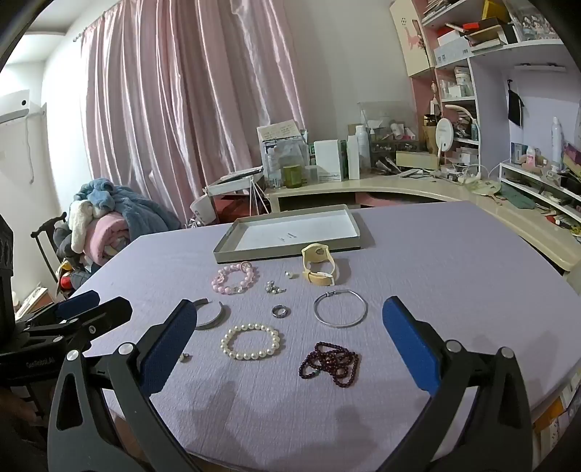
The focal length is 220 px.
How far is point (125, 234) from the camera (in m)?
0.96
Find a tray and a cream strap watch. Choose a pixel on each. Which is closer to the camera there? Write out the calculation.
Tray: pixel (275, 235), depth ~ 53.4 cm
Cream strap watch: pixel (315, 253), depth ~ 38.3 cm
Compare the depths: 38.3 < 53.4
Closer: cream strap watch
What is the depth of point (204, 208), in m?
0.88
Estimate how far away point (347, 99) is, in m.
1.08
